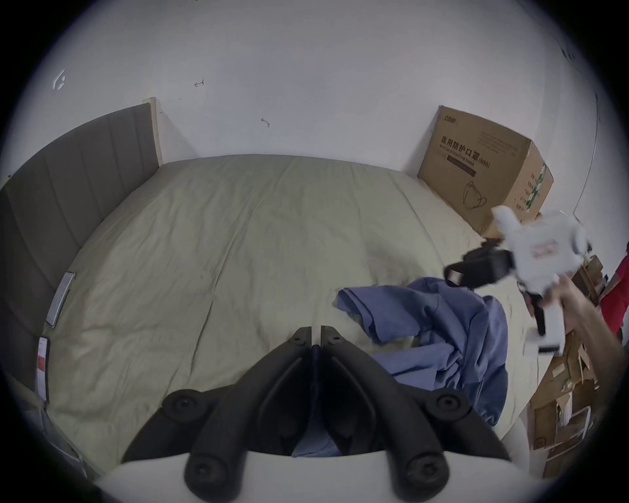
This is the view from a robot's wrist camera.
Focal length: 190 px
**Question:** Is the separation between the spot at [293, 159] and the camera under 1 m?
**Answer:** Yes.

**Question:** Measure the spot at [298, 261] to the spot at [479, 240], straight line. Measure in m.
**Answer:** 0.728 m.

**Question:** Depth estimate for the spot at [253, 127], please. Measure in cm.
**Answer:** 72.8 cm.

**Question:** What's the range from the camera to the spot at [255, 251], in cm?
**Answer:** 35.0 cm.

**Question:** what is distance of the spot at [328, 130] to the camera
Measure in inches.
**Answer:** 31.1 in.

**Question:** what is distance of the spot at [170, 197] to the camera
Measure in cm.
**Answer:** 46.2 cm.

